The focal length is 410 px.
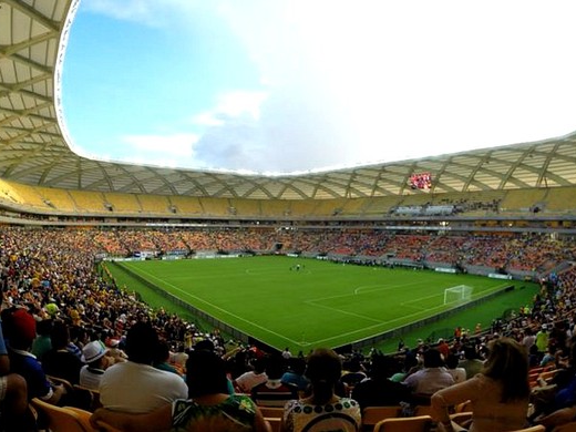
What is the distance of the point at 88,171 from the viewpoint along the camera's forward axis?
6129 centimetres

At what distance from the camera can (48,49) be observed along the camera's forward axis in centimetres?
2066

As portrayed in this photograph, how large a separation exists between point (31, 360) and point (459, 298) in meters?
30.6

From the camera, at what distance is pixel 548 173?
165 ft

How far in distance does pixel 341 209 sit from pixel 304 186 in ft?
27.8

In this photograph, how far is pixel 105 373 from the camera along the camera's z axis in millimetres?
3185

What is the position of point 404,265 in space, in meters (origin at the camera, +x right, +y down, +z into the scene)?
(15.16, 6.39, 52.50)

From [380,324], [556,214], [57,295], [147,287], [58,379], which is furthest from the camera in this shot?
[556,214]

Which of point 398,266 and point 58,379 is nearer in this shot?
point 58,379

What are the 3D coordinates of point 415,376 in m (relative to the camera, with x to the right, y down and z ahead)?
(1.57, 1.96, 4.95)

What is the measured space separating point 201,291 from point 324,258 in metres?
32.1

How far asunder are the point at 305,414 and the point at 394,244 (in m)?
61.1

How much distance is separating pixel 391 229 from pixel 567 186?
26.1m

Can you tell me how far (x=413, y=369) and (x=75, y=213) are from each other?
6669 centimetres

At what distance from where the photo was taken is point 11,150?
40.5m

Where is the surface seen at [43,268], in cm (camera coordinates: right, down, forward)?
(-1514, 327, 2582)

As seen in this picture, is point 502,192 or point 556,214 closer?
point 556,214

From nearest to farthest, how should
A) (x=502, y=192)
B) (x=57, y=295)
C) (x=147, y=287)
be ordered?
(x=57, y=295) < (x=147, y=287) < (x=502, y=192)

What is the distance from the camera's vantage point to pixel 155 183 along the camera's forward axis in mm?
71608

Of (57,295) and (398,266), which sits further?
(398,266)

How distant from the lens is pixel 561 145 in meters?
41.1

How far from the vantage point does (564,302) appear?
22.2m

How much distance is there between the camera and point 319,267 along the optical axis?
167ft
